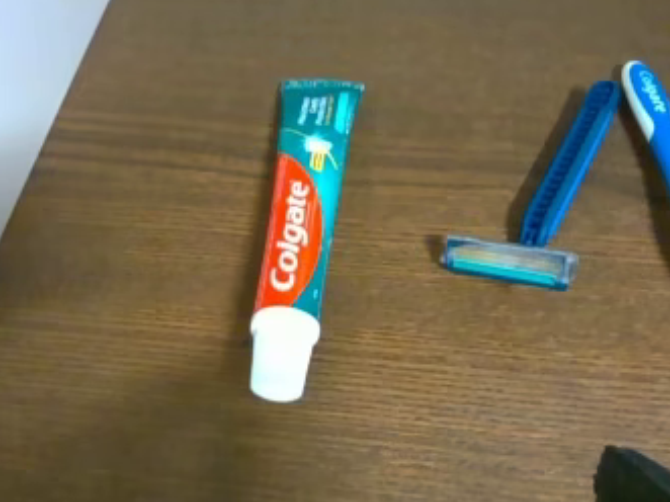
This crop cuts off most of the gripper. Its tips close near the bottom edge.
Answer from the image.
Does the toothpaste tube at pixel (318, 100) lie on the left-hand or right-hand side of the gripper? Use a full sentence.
With respect to the fingers, the toothpaste tube at pixel (318, 100) is located on the right.
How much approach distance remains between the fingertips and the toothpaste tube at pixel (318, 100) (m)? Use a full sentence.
The approach-axis offset between the TCP and the toothpaste tube at pixel (318, 100) is 0.189 metres.
